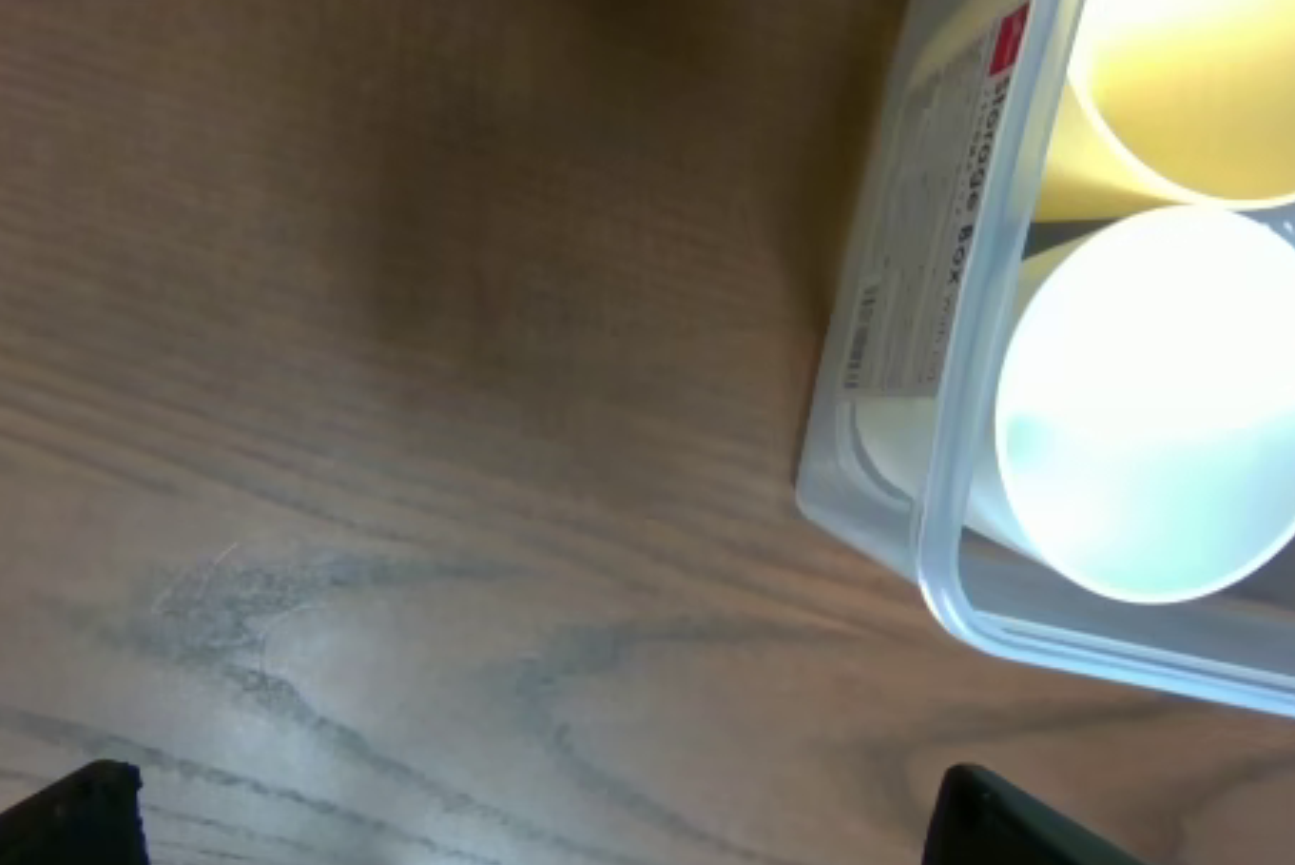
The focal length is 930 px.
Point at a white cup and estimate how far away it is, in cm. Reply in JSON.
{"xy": [1170, 401], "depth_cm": 18.9}
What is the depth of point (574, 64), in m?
0.247
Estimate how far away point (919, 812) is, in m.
0.285
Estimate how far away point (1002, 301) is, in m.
0.156
